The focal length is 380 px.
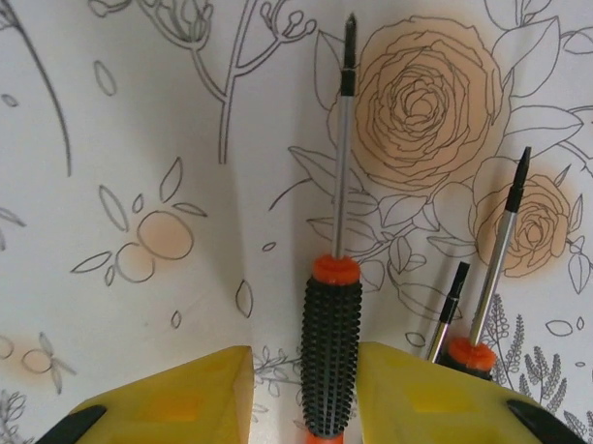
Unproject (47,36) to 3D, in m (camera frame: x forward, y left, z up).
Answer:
(0.075, 0.049, 0.037)

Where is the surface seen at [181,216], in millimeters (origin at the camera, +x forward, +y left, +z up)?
(86, 26, 1)

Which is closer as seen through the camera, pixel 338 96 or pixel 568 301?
pixel 338 96

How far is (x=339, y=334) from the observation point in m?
0.087

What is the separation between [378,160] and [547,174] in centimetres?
4.4

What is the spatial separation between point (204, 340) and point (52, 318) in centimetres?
3.6

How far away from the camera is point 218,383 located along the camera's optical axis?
0.072m

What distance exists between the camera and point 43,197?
3.24 inches

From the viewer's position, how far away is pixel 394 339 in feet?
0.329

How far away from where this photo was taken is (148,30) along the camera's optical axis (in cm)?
7.6

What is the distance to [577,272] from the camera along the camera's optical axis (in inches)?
3.97

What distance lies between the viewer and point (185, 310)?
93 millimetres

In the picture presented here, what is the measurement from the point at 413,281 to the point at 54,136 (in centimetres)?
8.9

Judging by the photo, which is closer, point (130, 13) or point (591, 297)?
point (130, 13)

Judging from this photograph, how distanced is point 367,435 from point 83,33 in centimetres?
10.2

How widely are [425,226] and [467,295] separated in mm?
24

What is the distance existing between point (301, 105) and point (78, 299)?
0.069 m

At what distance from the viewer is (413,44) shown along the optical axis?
0.082 m

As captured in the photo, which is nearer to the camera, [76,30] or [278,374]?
[76,30]

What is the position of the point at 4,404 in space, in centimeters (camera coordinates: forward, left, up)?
(9.4, 7.4, -4.6)

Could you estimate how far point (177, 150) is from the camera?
83 mm
